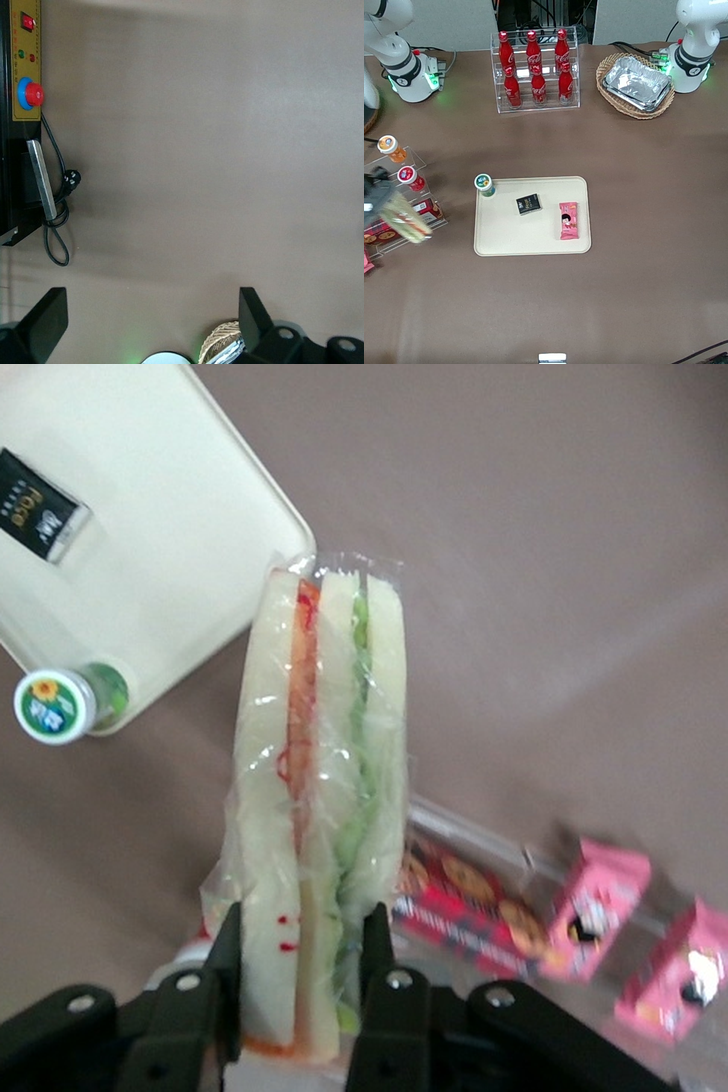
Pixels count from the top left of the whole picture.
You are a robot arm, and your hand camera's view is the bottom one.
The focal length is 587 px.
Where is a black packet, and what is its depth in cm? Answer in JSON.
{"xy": [29, 504], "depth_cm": 44.9}
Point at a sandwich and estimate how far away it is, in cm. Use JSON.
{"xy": [319, 782], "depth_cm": 15.4}
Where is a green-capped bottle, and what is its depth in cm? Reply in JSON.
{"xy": [61, 706], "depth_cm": 42.4}
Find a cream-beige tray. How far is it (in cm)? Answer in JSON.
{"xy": [146, 500], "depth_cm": 47.2}
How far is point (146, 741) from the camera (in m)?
0.515
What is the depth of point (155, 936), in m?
0.553
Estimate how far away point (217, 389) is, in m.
0.456
